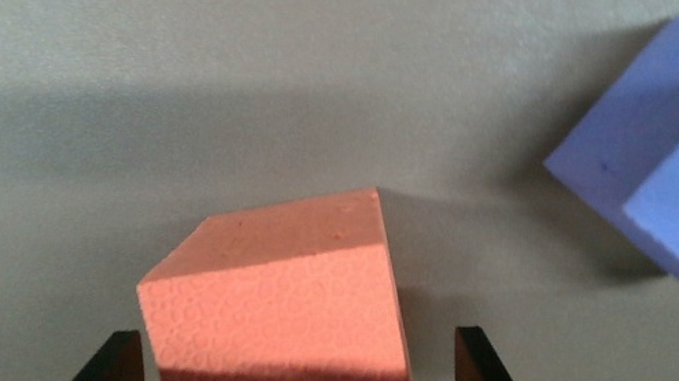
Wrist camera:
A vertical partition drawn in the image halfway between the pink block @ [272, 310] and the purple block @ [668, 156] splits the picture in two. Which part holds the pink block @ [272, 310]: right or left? left
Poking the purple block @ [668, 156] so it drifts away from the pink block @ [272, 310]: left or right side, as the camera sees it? left
